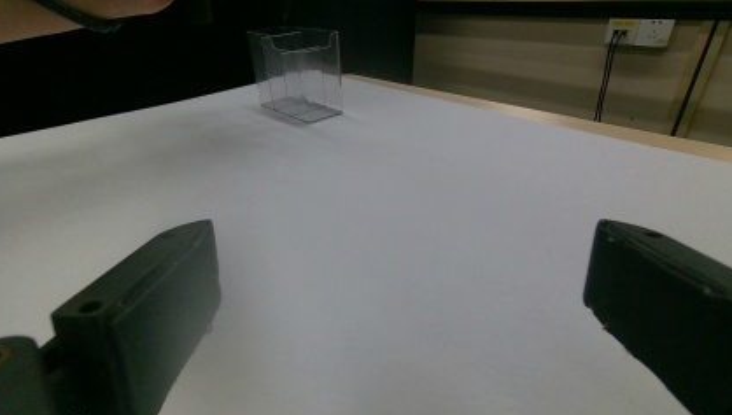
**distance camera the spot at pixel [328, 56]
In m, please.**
around 0.457 m

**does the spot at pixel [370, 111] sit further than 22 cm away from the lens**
yes

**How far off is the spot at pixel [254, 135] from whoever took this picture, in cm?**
around 45.6 cm

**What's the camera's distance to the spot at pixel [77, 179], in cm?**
around 38.4 cm

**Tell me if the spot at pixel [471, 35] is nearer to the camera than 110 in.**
yes

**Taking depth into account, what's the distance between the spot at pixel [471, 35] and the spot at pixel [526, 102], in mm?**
around 365 mm

